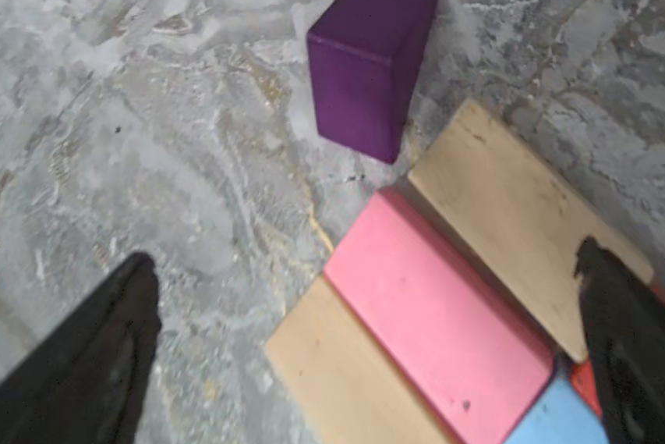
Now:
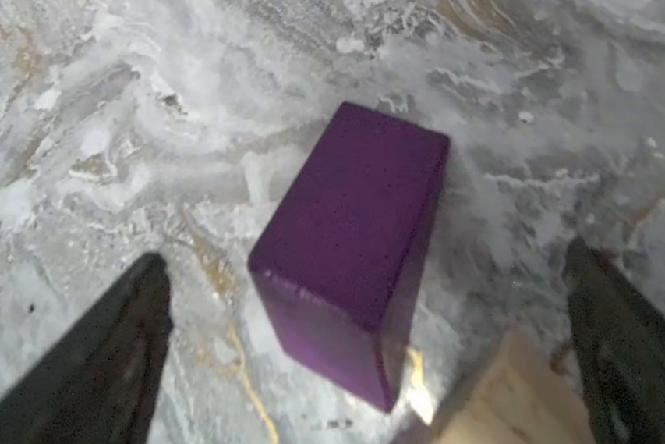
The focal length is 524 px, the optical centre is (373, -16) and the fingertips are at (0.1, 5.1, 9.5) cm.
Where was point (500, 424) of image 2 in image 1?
[467, 134]
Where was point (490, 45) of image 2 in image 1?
out of view
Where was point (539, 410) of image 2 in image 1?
[491, 123]
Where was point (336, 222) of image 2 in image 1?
[364, 20]
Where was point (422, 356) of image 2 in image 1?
[416, 124]
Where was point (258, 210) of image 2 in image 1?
[301, 42]
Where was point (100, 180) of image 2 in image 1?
[178, 33]
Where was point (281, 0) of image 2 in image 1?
out of view
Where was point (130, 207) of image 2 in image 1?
[202, 50]
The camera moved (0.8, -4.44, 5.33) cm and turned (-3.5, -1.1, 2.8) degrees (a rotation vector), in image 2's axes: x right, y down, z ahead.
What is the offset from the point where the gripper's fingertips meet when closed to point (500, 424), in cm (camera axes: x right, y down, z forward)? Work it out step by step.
In image 1: (467, 134)
Lens distortion: small
Corrected for the turn = (467, 134) rotated by (3.5, 1.1, -2.8) degrees = (482, 95)
Parallax in y = 95 − 424 = -329 px
Pixels from centre = 95 − (-16) = 111 px
Depth = (focal length × move down − pixels from centre × move ahead) ÷ parallax = (524 × (-4.44) − 111 × 5.33) ÷ (-329) = (-2326.56 − 591.63) ÷ (-329) = -2918.19 ÷ (-329) = 8.9 cm
Right of the camera ≈ 2.2 cm
Down from the camera ≈ 7.0 cm
From the fingertips = (right, down, depth) − fingertips = (2.2, 7.0, 8.9) − (0.1, 5.1, 9.5) = (2.1, 1.9, -0.6) cm
Between the fingers? maybe
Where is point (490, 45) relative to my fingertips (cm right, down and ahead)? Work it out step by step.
In image 1: out of view, so can't triangulate
Depth ≈ 11.7 cm
Right of the camera = (x − centre x) × depth ÷ focal length = (490 − 373) × 11.7 ÷ 524 = 2.6 cm
Down from the camera = (y − centre y) × depth ÷ focal length = (45 − (-16)) × 11.7 ÷ 524 = 1.4 cm
From the fingertips = (right, down, depth) − fingertips = (2.6, 1.4, 11.7) − (0.1, 5.1, 9.5) = (2.5, -3.7, 2.2) cm
Between the fingers? no
